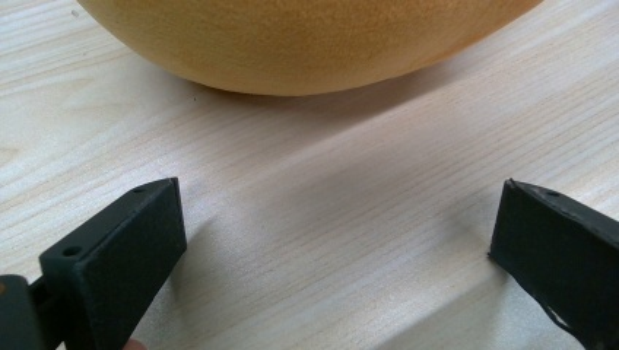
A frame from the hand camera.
Q: Which of these is closer to the viewer: pixel (524,164) or pixel (146,286)?
A: pixel (146,286)
Q: Quick one: depth of pixel (210,53) (millimetres)? Spell it out.
A: seventy-nine millimetres
Q: Kindly provide the distance between pixel (311,266) and pixel (555,178). Answer in millimetres. Spell it out.
A: eighty-nine millimetres
Q: please estimate depth for pixel (311,266)
Answer in millimetres. Spell it out.
A: one hundred millimetres
